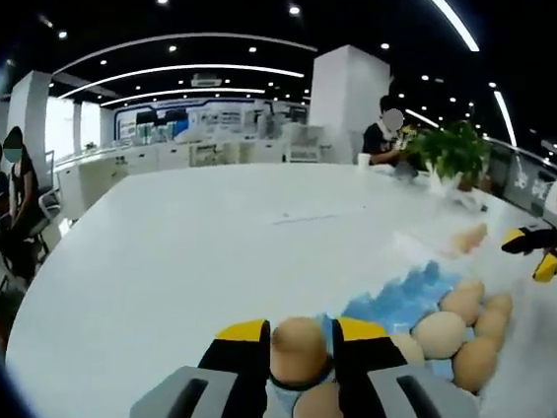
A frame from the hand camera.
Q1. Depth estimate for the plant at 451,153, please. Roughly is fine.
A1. 21 inches.

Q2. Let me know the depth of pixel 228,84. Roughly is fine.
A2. 210 inches.

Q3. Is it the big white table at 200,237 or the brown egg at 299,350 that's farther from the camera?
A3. The big white table.

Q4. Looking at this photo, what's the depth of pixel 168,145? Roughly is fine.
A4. 84 inches.

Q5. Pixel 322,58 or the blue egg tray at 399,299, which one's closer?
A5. The blue egg tray at 399,299.

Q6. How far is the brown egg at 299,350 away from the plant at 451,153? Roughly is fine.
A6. 32 inches.

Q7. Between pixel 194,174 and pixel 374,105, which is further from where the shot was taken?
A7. Pixel 374,105.

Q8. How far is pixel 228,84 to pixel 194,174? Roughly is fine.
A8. 234 inches.

